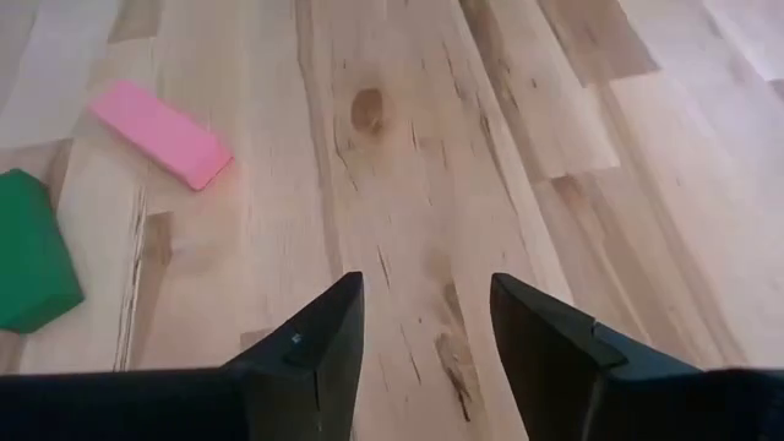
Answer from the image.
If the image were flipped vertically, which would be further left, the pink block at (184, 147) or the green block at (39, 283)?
the green block
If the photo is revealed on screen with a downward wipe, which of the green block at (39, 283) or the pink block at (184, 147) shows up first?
the pink block
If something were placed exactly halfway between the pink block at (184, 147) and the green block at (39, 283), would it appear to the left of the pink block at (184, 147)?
yes
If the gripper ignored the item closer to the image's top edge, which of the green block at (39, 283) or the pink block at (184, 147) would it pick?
the green block
